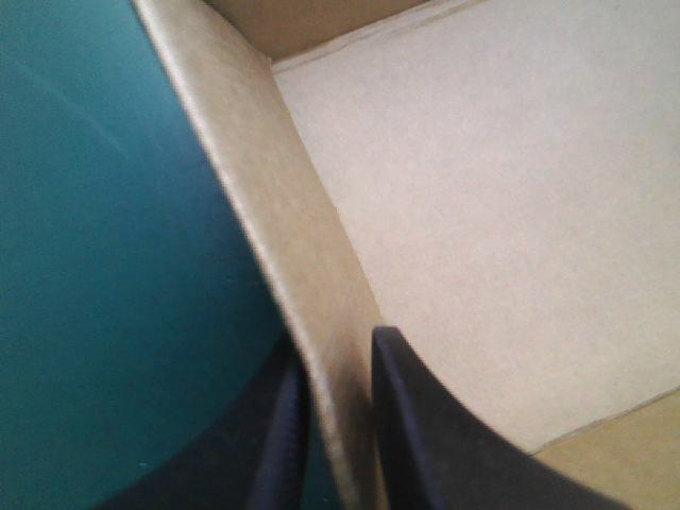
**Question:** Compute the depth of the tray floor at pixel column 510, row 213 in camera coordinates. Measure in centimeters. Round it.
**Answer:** 19

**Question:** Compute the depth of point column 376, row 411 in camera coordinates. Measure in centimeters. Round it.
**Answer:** 11

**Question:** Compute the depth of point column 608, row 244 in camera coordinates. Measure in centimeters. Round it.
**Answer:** 20

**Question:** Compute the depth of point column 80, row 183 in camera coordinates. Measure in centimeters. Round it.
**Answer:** 18

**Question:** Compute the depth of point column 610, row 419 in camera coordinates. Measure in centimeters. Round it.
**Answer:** 19

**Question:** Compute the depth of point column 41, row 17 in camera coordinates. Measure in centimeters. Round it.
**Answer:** 18

